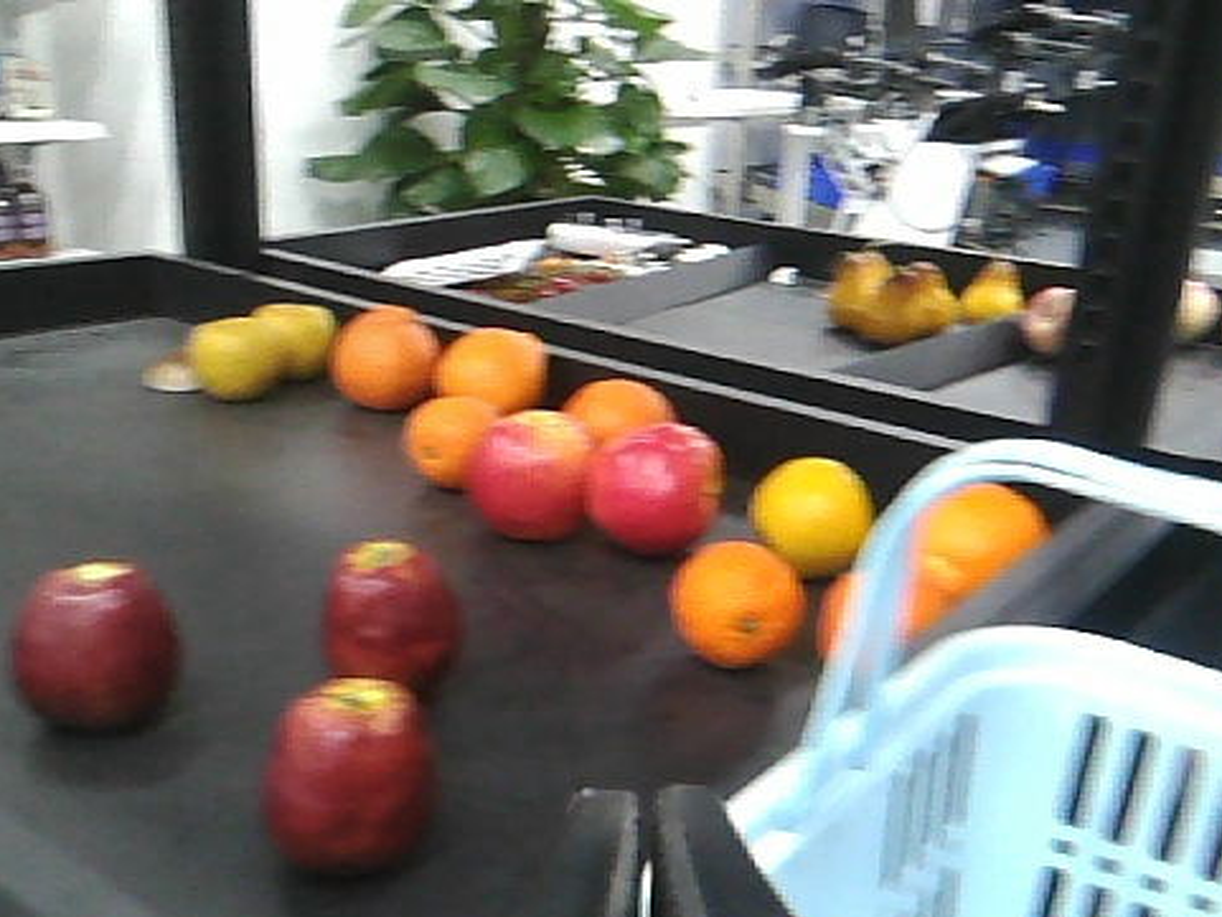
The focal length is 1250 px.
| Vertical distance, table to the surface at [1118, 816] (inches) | 3.6 |
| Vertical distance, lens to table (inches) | 13.7 |
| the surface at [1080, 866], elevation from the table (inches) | 2.7 |
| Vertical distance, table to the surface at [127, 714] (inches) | 0.6 |
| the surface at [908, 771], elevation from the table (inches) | 5.0 |
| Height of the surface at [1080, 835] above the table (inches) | 3.2 |
